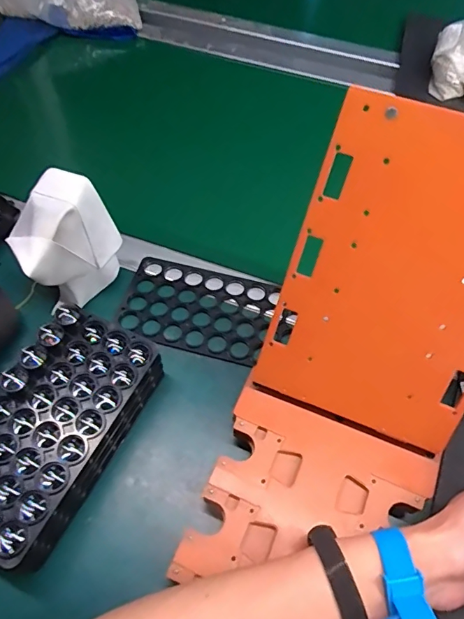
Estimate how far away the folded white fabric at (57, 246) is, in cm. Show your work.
Edge pixels: (25, 204), (117, 273)
Physical span ≈ 11.4 cm
Apparent span = √((117 − 25)² + (273 − 204)²) = 115 px
Focal length ≈ 460 px
Depth = focal length × physical span / apparent span = 460 × 11.4 / 115 = 45.6 cm
